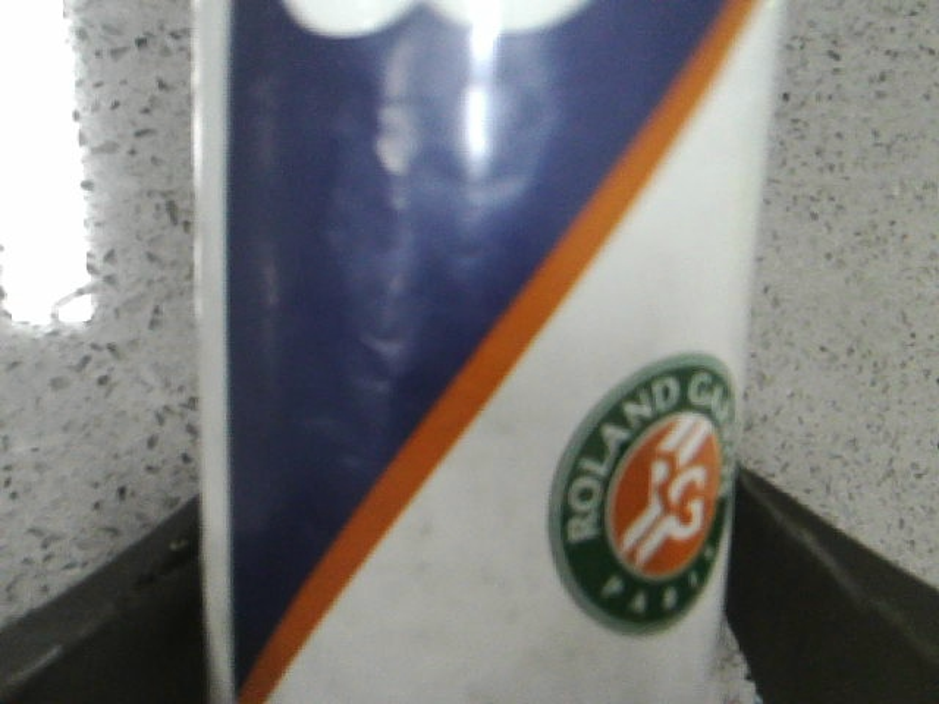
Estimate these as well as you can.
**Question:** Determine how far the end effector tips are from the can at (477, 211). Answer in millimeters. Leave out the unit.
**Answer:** 68

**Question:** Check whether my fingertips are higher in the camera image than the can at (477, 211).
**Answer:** no

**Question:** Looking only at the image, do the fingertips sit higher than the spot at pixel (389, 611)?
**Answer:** yes

